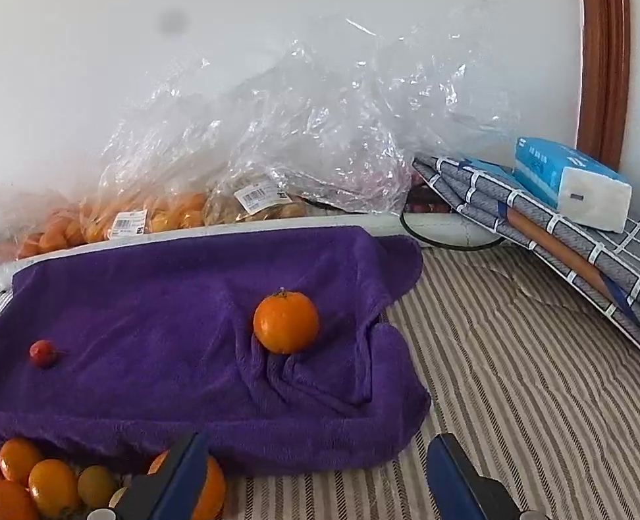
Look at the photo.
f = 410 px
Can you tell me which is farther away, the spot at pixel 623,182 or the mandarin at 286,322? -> The spot at pixel 623,182
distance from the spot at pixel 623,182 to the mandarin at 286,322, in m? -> Approximately 0.355 m
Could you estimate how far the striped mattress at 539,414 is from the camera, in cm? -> Approximately 20.9 cm
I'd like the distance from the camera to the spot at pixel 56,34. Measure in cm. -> Approximately 39.7 cm
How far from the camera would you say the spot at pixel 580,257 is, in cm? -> Approximately 27.3 cm
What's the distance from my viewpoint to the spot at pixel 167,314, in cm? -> Approximately 31.1 cm
